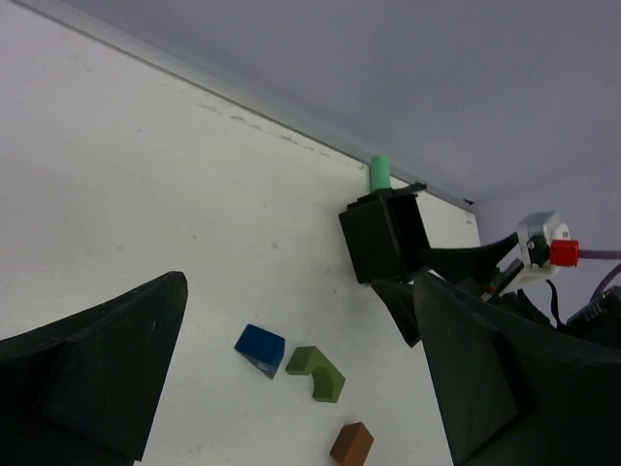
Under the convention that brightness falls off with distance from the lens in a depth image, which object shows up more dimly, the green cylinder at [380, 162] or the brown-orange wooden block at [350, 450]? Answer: The green cylinder
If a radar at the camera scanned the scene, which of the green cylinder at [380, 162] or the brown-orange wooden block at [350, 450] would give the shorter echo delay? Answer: The brown-orange wooden block
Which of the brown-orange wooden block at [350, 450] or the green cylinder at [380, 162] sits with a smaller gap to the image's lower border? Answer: The brown-orange wooden block
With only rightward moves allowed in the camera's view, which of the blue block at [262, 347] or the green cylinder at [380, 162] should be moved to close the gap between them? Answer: The blue block
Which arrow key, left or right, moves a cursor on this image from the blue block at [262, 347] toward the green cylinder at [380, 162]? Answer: Right
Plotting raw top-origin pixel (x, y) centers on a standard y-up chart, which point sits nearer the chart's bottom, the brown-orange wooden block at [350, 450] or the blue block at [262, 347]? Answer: The blue block
